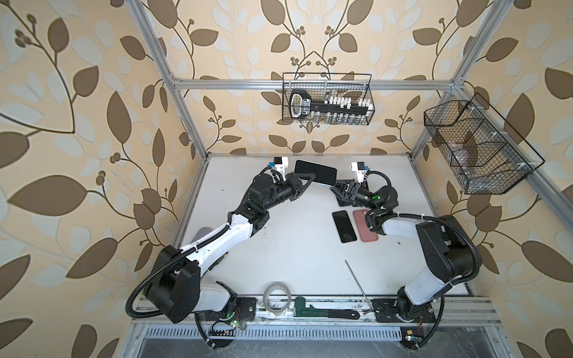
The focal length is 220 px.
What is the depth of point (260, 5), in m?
0.74
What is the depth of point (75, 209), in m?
0.55
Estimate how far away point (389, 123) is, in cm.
110.6
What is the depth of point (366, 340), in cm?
70.1
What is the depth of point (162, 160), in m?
0.91
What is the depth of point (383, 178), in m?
0.70
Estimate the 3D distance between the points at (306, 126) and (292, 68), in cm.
29.6
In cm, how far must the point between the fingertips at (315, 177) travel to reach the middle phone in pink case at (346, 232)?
34.5
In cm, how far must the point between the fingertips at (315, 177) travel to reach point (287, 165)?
10.2
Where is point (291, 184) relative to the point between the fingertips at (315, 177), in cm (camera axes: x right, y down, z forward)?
-8.0, 2.3, -6.7
